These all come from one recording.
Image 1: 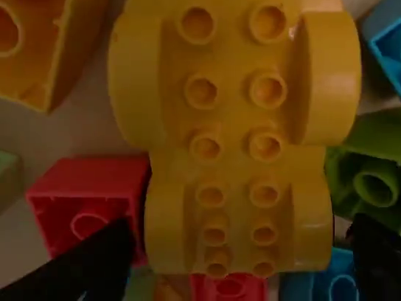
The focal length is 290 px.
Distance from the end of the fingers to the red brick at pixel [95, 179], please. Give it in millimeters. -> about 49 millimetres
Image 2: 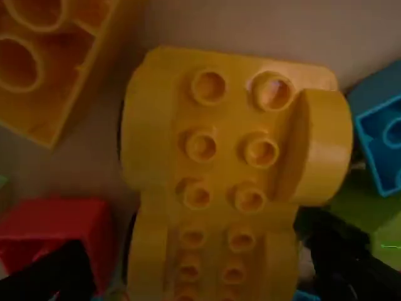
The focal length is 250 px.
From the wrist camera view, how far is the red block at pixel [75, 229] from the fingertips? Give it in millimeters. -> about 47 millimetres
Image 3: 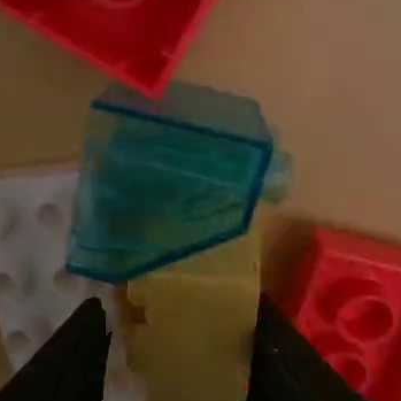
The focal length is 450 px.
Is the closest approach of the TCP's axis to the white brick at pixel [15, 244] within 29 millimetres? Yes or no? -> no
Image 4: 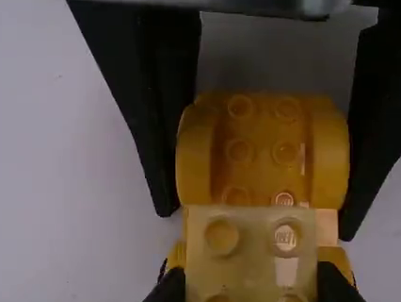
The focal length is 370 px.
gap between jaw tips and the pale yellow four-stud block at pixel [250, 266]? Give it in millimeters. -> about 10 millimetres
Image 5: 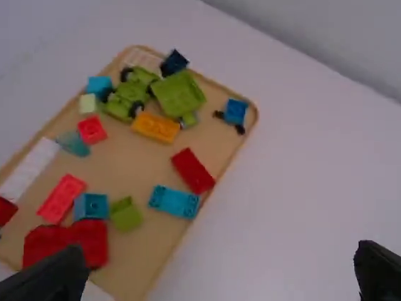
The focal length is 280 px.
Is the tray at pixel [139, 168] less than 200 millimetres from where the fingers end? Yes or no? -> no
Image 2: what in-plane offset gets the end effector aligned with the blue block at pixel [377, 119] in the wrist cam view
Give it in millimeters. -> right: 49 millimetres; up: 51 millimetres
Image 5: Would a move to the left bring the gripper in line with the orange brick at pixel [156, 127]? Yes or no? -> yes
